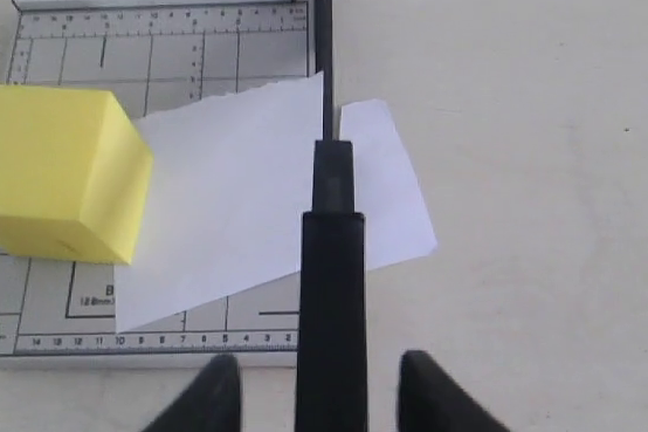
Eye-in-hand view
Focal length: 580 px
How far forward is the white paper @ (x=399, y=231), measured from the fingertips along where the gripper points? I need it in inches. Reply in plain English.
The remaining forward travel before the fingers are even with the white paper @ (x=399, y=231) is 8.1in.

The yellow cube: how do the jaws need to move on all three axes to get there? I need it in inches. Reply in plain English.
The displacement from the fingertips to the yellow cube in the end-effector frame is 4.3in left, 0.6in up and 5.3in forward.

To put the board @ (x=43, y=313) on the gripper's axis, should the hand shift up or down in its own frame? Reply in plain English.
For pointing at the board @ (x=43, y=313), the required vertical shift in the end effector's frame is down.

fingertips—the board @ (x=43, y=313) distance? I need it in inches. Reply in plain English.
From the end effector fingertips to the board @ (x=43, y=313) it is 8.3in.

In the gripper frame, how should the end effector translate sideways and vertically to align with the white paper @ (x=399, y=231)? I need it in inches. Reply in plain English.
The alignment correction needed for the white paper @ (x=399, y=231) in gripper coordinates is 1.9in right and 1.4in down.

